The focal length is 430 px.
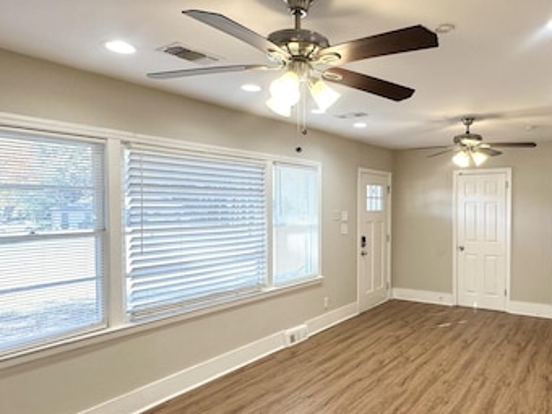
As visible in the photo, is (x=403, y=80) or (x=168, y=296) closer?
(x=403, y=80)

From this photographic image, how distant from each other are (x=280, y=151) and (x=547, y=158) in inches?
146

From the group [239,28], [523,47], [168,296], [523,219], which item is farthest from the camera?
[523,219]

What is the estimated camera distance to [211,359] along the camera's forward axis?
4.06 metres

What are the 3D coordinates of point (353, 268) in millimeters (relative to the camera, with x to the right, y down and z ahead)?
(1129, 878, 5996)

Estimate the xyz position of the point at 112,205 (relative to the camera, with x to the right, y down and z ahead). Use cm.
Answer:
(-114, 0, 342)

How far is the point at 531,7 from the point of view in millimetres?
1864

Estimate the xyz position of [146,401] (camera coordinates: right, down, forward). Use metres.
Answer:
(-0.97, 1.53, 3.57)

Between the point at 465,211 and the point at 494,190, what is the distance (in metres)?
0.53

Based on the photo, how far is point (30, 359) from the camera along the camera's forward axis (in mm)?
2989

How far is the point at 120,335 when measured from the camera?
3.45 meters

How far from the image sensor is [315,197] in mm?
5307

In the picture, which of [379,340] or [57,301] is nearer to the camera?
[57,301]

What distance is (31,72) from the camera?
9.98 ft

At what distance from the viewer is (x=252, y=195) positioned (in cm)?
453

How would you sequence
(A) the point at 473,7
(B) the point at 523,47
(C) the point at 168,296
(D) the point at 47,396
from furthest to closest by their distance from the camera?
(C) the point at 168,296
(D) the point at 47,396
(B) the point at 523,47
(A) the point at 473,7

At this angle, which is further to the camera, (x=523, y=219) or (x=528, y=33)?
(x=523, y=219)

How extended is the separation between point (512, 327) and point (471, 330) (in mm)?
571

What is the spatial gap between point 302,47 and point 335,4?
30 cm

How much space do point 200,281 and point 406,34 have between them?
3035 mm

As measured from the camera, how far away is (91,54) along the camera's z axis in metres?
2.94

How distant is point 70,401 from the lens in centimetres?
317

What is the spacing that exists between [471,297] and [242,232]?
3909mm
